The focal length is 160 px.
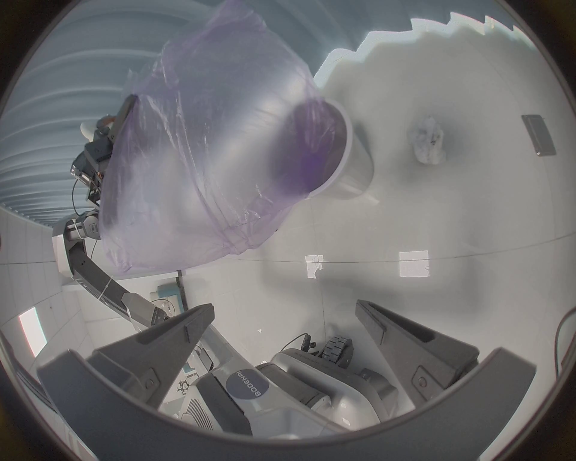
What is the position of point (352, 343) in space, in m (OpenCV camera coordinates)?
(0.243, 0.409, 0.469)

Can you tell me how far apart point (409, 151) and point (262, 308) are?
3.134 feet

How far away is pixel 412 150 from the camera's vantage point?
31.9 centimetres

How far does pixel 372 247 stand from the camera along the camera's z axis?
42.6 cm

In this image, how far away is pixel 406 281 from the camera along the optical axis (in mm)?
356

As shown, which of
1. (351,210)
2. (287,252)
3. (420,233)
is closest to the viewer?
(420,233)

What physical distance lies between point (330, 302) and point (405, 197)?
0.430 m

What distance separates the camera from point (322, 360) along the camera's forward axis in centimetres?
38.9

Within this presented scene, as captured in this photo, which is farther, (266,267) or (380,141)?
(266,267)

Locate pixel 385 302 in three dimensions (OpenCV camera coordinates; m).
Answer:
(0.298, 0.213, 0.396)

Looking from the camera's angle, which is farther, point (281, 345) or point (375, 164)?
point (281, 345)

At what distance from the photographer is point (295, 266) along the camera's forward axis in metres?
0.650

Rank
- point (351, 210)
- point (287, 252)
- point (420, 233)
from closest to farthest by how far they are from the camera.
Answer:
point (420, 233) < point (351, 210) < point (287, 252)

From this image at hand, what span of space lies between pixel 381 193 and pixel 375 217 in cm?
7.1

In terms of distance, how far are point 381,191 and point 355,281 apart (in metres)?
0.293

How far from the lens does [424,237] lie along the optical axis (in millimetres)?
322

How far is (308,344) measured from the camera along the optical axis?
481 mm

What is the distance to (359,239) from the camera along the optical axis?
456 millimetres

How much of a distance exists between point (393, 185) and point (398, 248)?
17.5cm

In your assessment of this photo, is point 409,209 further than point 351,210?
No

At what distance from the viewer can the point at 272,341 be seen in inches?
31.22

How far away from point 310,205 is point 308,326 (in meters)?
0.515

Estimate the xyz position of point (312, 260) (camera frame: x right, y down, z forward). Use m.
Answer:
(0.098, 0.108, 0.586)
